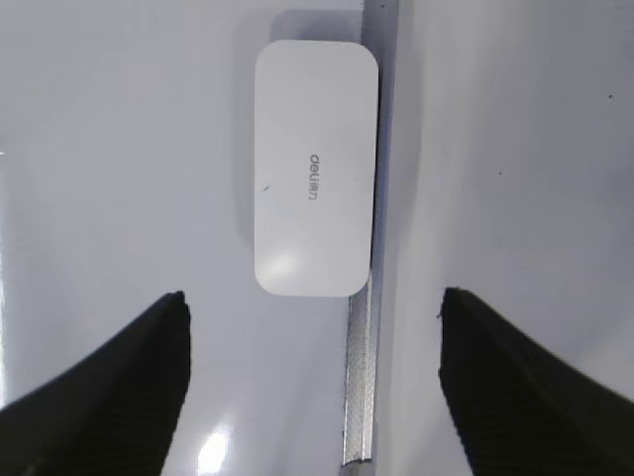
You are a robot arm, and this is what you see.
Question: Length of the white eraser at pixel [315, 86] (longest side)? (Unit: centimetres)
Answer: 13.6 cm.

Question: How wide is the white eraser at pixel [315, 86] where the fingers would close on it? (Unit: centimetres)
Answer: 6.4 cm.

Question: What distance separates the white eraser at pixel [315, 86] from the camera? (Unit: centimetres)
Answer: 25.5 cm.

